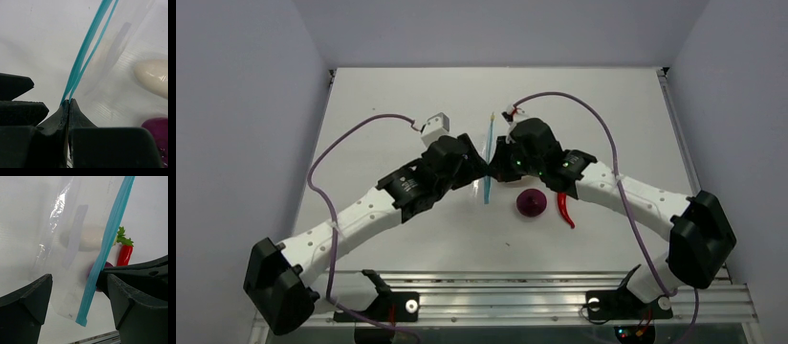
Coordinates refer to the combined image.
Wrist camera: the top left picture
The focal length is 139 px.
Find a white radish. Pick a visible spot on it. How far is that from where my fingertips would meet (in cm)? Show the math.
Where the fingertips would meet: pixel (70, 102), depth ≈ 14.9 cm
White radish: pixel (162, 79), depth ≈ 19.6 cm
Ahead = object depth − fingertip depth = 19.6 − 14.9 = 4.7 cm
Right of the fingertips ≈ 13.1 cm
Down from the fingertips ≈ -2.6 cm
Distance = √(ahead² + right² + down²) = √(4.7² + 13.1² + (-2.6)²) = 14.2 cm
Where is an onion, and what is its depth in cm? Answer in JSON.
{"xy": [165, 142], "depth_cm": 19.1}
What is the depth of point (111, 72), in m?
0.281
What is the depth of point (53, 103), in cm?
35.6
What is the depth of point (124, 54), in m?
0.268
